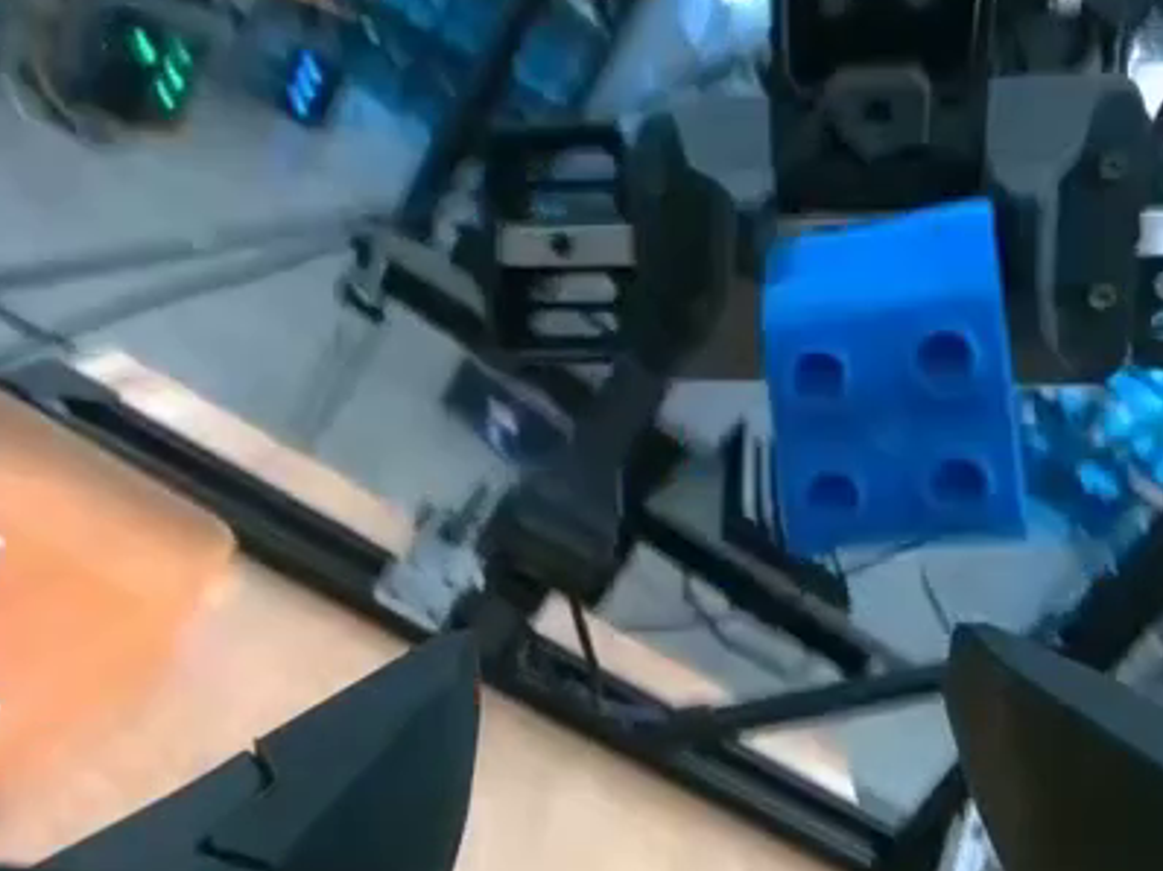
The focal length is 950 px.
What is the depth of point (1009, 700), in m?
0.090
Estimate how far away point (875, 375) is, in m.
0.121
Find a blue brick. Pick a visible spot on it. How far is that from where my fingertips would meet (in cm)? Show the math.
Where the fingertips would meet: pixel (709, 658), depth ≈ 11.0 cm
Blue brick: pixel (892, 366), depth ≈ 12.1 cm
Ahead = object depth − fingertip depth = 12.1 − 11.0 = 1.1 cm
Right of the fingertips ≈ 2.4 cm
Down from the fingertips ≈ -3.5 cm
Straight-line distance = √(ahead² + right² + down²) = √(1.1² + 2.4² + (-3.5)²) = 4.4 cm
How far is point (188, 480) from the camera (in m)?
0.669
